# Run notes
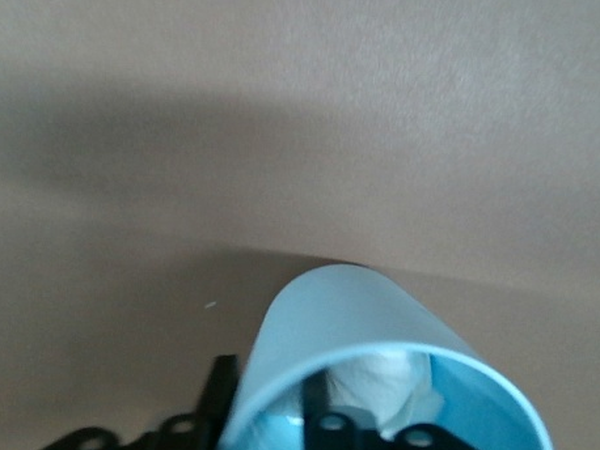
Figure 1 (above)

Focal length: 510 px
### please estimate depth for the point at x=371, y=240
About 17.9 cm from the camera.

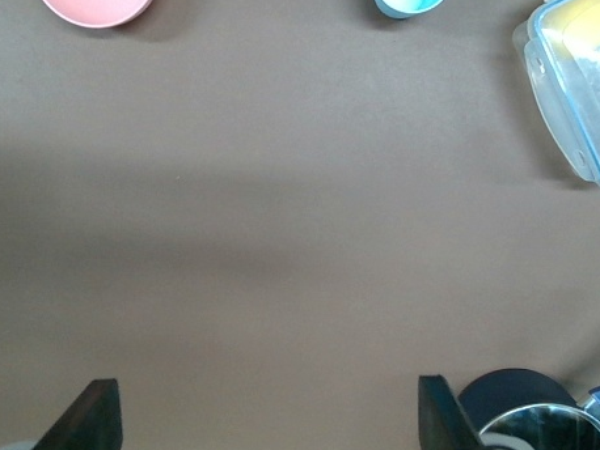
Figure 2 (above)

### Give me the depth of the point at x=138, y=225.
The point at x=138, y=225 sits about 59.7 cm away.

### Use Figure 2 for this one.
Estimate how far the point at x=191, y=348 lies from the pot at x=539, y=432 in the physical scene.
Straight line: 40.2 cm.

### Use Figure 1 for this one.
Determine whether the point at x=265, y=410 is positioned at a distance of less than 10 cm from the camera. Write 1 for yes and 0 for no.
0

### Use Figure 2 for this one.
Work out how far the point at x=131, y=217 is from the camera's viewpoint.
I'd say 59.5 cm.

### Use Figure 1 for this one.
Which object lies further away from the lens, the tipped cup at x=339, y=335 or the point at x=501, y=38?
That would be the point at x=501, y=38.

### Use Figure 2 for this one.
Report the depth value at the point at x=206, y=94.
About 56.2 cm from the camera.

